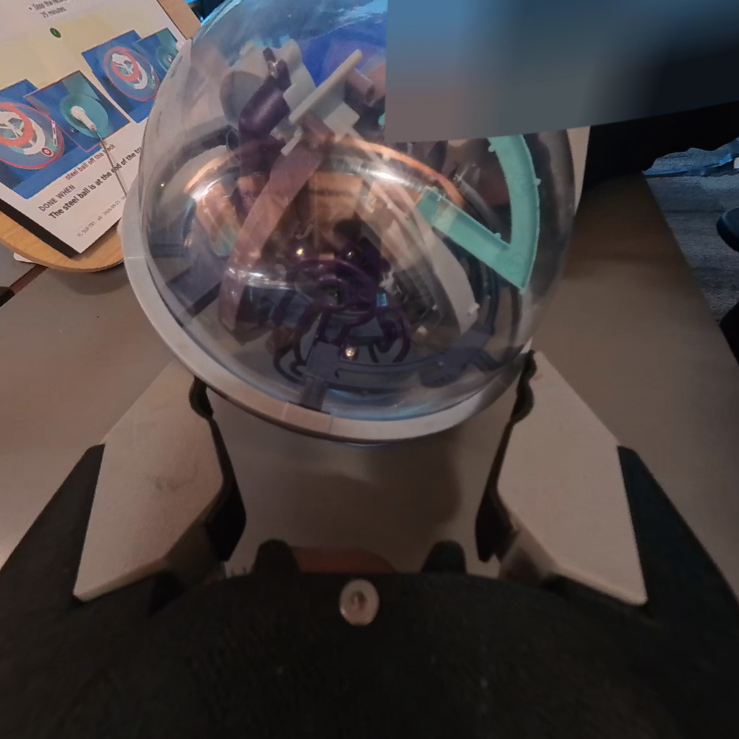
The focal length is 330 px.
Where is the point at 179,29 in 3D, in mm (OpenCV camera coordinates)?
(-205, -365, 352)

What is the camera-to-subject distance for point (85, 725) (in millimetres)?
38

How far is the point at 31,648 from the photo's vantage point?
0.047m

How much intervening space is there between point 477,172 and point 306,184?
0.144 ft

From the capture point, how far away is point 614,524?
0.065 m

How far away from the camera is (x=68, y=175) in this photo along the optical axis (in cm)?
25.6

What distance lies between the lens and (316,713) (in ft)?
0.131

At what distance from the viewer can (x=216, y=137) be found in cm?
8.8

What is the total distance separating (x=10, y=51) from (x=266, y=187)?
34.2 centimetres

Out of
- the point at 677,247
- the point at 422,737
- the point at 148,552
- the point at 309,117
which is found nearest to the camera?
the point at 422,737

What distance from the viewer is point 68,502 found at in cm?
6.7

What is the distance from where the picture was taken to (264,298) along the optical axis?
88 mm

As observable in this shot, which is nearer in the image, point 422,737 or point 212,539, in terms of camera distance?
point 422,737

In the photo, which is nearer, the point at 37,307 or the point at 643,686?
the point at 643,686

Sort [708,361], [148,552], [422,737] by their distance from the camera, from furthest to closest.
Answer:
[708,361]
[148,552]
[422,737]

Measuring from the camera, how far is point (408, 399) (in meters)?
0.098

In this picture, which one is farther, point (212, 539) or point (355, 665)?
point (212, 539)

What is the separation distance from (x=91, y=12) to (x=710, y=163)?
2433 millimetres

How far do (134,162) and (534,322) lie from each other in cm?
36.6

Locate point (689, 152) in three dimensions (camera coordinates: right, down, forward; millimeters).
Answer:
(1636, -1119, 1746)

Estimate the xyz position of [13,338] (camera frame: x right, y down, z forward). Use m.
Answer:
(-0.310, -0.028, 0.283)

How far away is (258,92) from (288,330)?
0.205 ft
